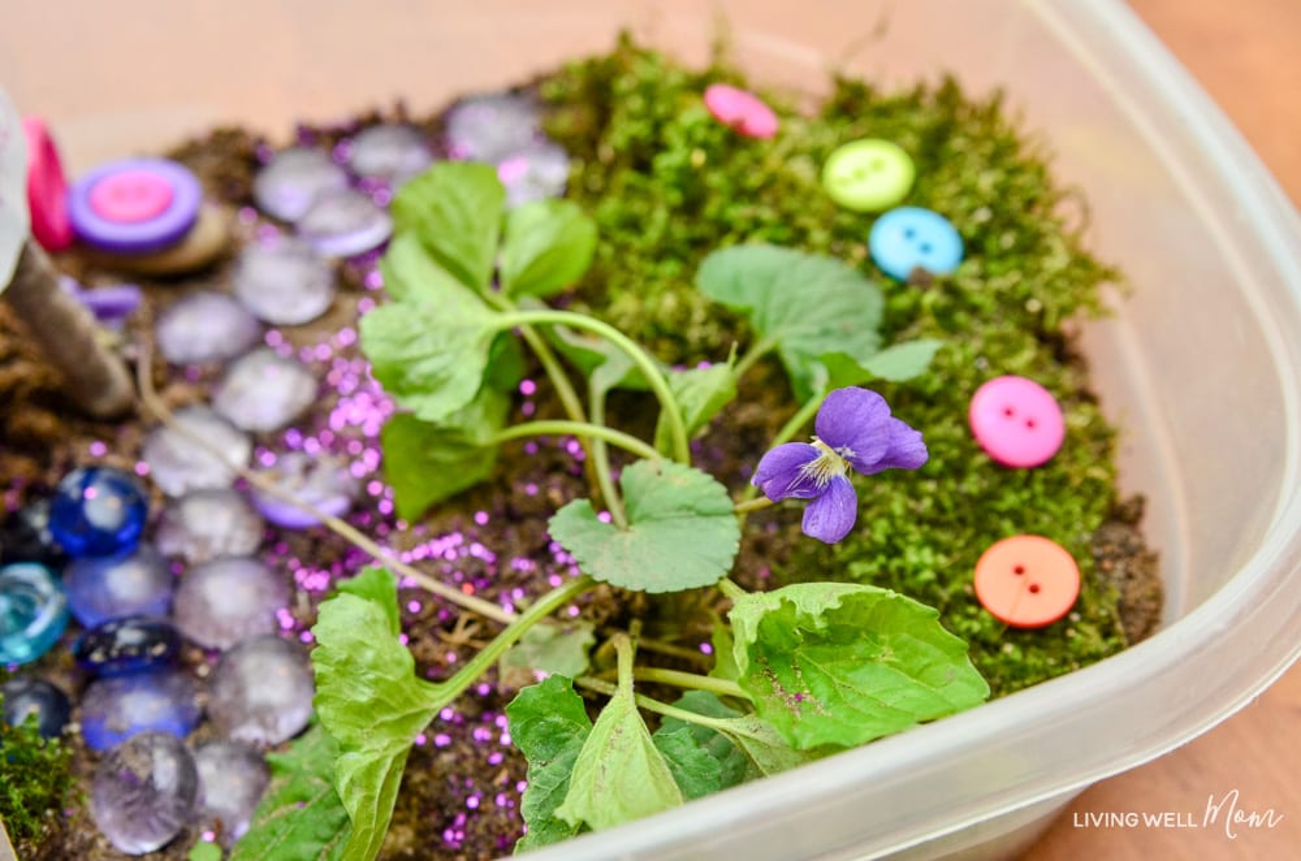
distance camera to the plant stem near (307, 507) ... 29 centimetres
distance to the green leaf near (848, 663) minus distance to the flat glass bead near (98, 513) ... -5 centimetres
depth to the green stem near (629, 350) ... 27 centimetres
